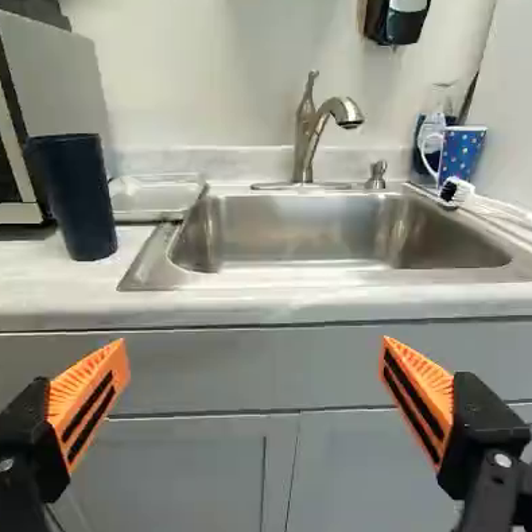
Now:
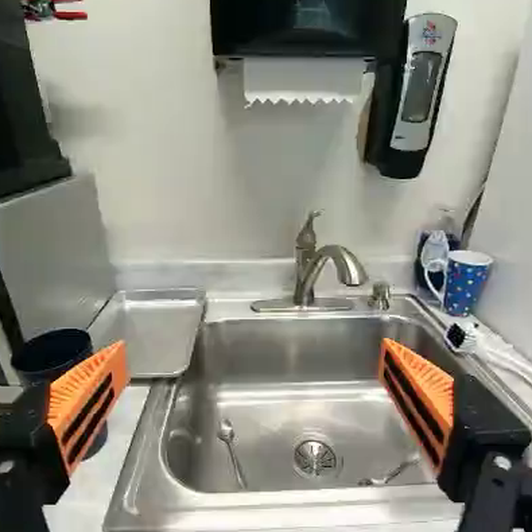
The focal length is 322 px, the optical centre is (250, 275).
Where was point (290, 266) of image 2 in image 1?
[289, 151]
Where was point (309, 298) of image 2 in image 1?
[307, 174]
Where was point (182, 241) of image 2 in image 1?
[183, 126]
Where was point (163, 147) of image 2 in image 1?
[163, 18]
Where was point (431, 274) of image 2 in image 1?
[428, 155]
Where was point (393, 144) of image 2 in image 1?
[393, 4]
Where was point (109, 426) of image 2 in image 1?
[118, 244]
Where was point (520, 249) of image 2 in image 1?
[513, 107]
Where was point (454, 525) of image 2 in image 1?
[439, 288]
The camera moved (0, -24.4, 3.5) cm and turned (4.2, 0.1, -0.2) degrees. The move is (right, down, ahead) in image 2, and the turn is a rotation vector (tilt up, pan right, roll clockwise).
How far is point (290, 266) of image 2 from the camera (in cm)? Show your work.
Match in image 1: (289, 151)
Lens distortion: small
With the camera's turn undone = (289, 151) rotated by (-4.2, -0.1, 0.2) degrees = (288, 178)
Parallax in y = 178 - 266 = -88 px
Pixels from centre = 178 - 275 = -97 px
Depth = (focal length * move down - pixels from centre * move ahead) / parallax = (322 * (-24.4) - (-97) * 3.5) / (-88) = (-7856.8 - (-339.5)) / (-88) = -7517.3 / (-88) = 85.4 cm
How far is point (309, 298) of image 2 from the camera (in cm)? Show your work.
Match in image 1: (307, 174)
Lens distortion: small
With the camera's turn undone = (307, 174) rotated by (-4.2, -0.1, 0.2) degrees = (306, 200)
Parallax in y = 200 - 298 = -98 px
Pixels from centre = 200 - 275 = -75 px
Depth = (focal length * move down - pixels from centre * move ahead) / parallax = (322 * (-24.4) - (-75) * 3.5) / (-98) = (-7856.8 - (-262.5)) / (-98) = -7594.3 / (-98) = 77.5 cm
